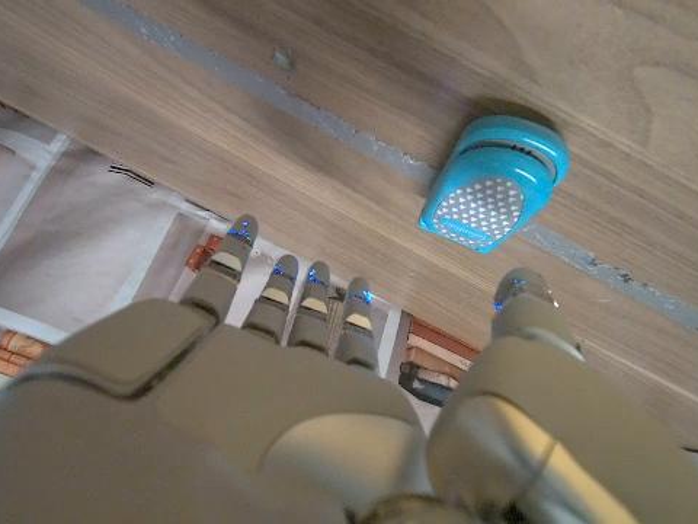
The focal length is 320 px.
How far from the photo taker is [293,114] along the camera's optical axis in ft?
0.727

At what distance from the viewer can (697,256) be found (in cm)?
19.8

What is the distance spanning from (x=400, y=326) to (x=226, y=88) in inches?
13.81

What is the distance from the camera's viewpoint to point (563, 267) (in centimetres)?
25.1

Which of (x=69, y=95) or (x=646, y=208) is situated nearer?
(x=646, y=208)

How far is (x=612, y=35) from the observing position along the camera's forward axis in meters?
0.127

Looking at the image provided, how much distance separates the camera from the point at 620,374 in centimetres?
37.2

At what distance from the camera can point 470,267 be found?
30.1 cm

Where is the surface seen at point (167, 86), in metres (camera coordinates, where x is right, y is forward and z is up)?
(-0.142, 0.247, 0.126)

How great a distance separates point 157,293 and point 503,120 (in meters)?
0.415

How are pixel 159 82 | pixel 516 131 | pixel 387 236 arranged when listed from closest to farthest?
pixel 516 131, pixel 159 82, pixel 387 236

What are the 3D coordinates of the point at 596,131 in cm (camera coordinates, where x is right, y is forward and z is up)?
(11.2, 15.9, 5.5)

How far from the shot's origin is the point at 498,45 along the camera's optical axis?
0.143 meters

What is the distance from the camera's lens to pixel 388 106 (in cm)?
18.8

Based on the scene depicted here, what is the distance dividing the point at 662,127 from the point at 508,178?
0.061m

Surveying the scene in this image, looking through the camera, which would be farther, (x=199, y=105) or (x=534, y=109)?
(x=199, y=105)

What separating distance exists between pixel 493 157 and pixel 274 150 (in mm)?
173

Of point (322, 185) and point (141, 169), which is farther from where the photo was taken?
point (141, 169)

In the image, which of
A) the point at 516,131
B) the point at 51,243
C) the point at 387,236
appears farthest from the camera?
the point at 51,243

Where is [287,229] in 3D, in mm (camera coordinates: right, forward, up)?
(-76, 389, 36)

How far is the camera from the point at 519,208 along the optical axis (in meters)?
0.169

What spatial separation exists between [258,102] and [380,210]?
0.401ft

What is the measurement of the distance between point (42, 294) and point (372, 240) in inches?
16.22
